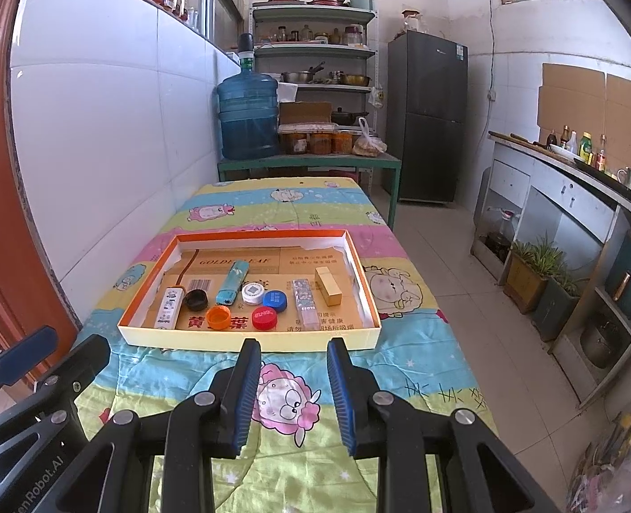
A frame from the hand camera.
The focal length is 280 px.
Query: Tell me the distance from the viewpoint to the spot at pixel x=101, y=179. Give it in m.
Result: About 0.338 metres.
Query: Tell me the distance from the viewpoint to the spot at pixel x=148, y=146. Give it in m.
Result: About 0.493 metres.
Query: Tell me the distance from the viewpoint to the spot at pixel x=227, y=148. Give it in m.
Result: About 1.120 metres.
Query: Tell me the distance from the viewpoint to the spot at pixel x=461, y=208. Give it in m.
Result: About 2.230 metres.
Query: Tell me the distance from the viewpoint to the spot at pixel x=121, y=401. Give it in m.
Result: About 0.201 metres.
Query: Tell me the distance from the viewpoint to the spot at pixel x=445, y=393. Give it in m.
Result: About 0.234 metres.
